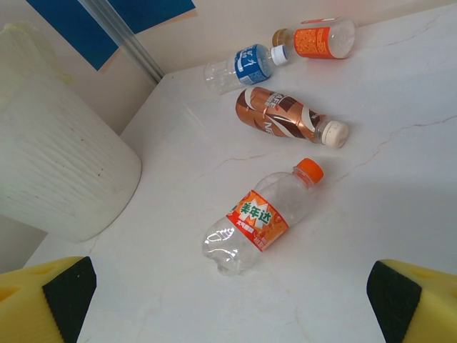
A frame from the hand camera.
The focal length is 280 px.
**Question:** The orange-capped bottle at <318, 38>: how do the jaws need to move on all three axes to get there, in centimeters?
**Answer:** right by 13.4 cm, then up by 6.2 cm, then forward by 40.5 cm

